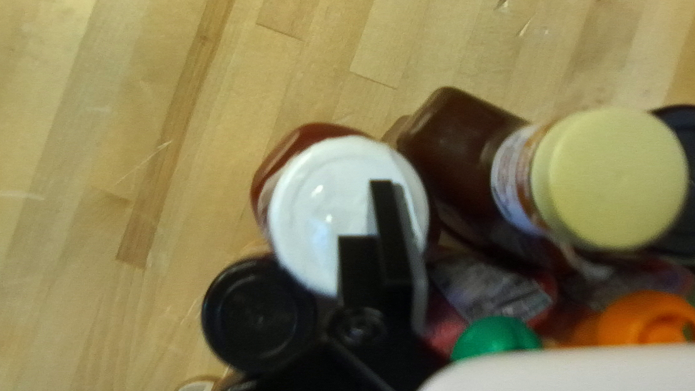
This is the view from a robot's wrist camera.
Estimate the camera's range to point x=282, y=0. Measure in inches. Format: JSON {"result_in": 14.0}
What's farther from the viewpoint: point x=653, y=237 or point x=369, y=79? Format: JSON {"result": "point x=369, y=79"}
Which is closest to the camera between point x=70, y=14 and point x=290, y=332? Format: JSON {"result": "point x=290, y=332"}
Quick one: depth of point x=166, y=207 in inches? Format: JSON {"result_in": 13.9}
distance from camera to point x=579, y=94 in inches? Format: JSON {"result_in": 14.5}
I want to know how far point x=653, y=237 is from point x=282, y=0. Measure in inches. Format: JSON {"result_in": 10.4}
